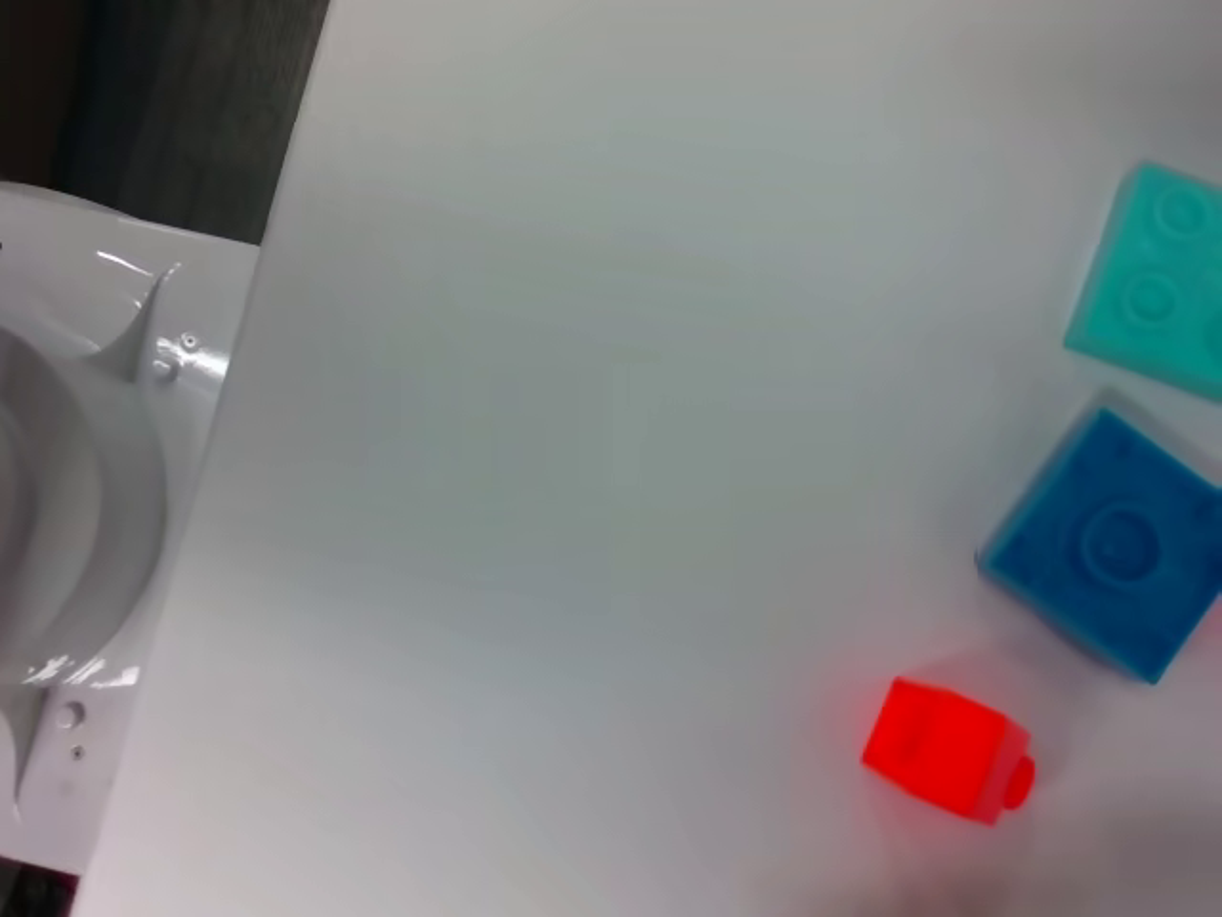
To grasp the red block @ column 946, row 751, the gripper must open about 0.6 inches.
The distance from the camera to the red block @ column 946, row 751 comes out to 6.4 inches.
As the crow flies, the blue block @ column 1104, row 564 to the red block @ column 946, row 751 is 1.8 inches.
